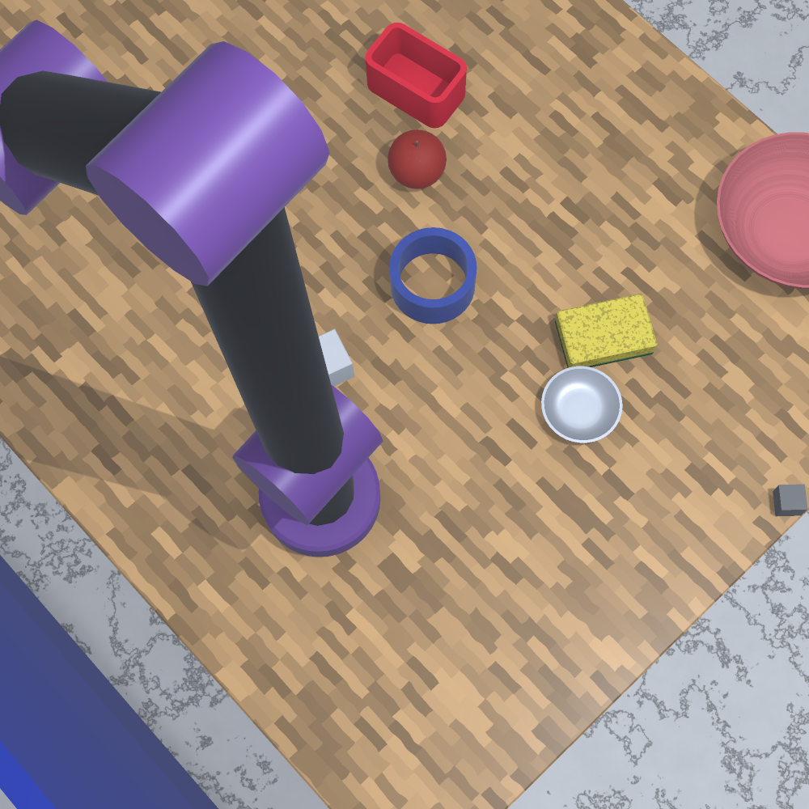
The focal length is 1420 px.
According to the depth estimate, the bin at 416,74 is 6 ft from the camera.
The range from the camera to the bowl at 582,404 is 5 ft.
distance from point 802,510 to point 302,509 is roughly 2 ft
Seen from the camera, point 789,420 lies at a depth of 5 ft.
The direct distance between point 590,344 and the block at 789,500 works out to 1 ft.
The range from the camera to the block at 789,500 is 5 ft.
